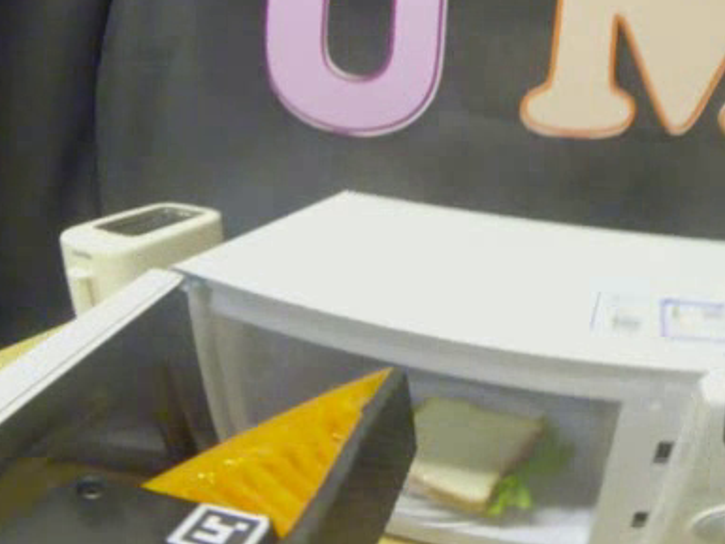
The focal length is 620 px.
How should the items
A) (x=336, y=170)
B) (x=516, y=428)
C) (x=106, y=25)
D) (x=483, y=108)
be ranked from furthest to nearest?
(x=106, y=25), (x=336, y=170), (x=483, y=108), (x=516, y=428)

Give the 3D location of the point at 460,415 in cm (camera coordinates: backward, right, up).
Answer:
(-55.4, 8.2, -15.4)

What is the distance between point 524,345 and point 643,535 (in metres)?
0.188

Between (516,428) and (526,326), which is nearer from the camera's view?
(526,326)

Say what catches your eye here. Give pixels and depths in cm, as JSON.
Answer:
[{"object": "microwave oven", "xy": [505, 317], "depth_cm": 36.2}, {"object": "sandwich", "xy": [471, 456], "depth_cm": 49.9}]

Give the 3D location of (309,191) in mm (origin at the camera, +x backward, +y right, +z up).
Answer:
(-774, -69, 114)

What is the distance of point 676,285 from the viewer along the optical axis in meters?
0.406

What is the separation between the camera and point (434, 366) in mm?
345

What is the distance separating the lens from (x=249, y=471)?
11.8cm

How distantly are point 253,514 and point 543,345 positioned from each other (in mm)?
255

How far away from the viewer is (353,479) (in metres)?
0.119

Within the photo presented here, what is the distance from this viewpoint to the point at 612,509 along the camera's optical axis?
0.352 metres

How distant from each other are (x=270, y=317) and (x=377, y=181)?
38.9 centimetres

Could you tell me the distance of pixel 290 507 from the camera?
0.105 m

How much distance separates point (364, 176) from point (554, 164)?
235 mm

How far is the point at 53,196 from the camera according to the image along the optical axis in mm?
878

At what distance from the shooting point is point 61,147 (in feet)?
2.842

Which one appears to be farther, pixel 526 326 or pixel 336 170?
pixel 336 170
